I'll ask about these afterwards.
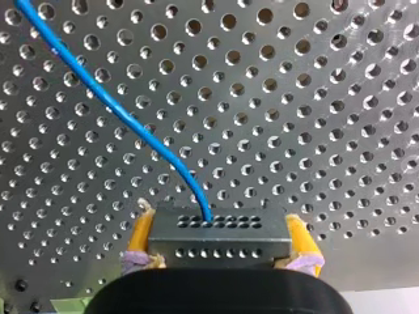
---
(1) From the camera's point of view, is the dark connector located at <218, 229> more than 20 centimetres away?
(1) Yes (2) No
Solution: (2) No
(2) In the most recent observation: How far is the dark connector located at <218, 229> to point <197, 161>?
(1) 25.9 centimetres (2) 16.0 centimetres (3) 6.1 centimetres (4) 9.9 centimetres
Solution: (2) 16.0 centimetres
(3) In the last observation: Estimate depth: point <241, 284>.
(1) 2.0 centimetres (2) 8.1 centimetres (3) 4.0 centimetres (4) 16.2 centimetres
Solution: (2) 8.1 centimetres
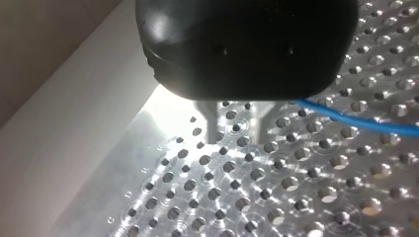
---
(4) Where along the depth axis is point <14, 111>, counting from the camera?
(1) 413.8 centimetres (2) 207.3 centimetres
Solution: (2) 207.3 centimetres
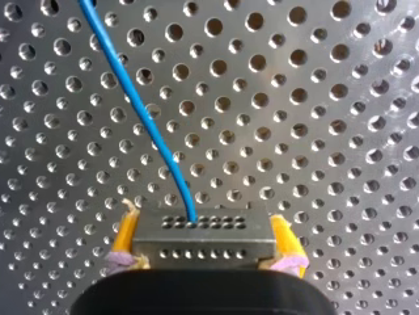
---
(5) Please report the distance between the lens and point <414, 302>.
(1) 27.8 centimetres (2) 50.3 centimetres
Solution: (1) 27.8 centimetres
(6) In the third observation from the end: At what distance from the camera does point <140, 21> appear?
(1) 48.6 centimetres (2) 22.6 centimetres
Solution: (2) 22.6 centimetres
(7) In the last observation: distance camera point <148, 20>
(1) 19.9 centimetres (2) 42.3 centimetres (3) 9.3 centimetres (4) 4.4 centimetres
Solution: (1) 19.9 centimetres
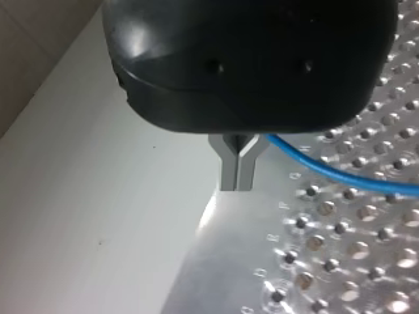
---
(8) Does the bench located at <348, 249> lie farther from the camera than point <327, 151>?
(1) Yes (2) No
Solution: (2) No
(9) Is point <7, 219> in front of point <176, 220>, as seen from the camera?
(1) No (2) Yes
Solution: (1) No
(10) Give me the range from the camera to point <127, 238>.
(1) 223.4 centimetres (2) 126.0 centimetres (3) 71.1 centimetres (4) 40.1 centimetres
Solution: (2) 126.0 centimetres
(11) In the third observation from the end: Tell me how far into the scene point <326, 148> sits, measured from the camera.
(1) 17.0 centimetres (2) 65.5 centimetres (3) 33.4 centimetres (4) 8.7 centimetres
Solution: (1) 17.0 centimetres
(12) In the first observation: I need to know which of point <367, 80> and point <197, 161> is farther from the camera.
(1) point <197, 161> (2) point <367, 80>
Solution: (1) point <197, 161>
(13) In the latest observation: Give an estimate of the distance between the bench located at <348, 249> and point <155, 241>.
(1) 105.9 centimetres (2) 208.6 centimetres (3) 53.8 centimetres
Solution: (1) 105.9 centimetres
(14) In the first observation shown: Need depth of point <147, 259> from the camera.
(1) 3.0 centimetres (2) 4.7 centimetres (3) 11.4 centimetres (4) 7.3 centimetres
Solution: (3) 11.4 centimetres
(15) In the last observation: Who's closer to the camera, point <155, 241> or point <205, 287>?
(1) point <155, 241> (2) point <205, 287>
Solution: (2) point <205, 287>
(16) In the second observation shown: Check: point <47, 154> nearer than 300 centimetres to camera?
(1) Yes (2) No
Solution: (1) Yes
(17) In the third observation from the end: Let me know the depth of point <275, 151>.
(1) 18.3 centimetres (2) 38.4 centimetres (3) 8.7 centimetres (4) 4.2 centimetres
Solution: (1) 18.3 centimetres
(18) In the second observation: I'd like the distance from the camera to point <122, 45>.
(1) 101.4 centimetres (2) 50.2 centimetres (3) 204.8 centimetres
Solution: (3) 204.8 centimetres
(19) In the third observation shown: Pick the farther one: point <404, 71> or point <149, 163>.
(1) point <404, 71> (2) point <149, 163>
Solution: (2) point <149, 163>
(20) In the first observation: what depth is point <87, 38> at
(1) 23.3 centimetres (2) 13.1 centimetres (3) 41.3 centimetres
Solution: (1) 23.3 centimetres
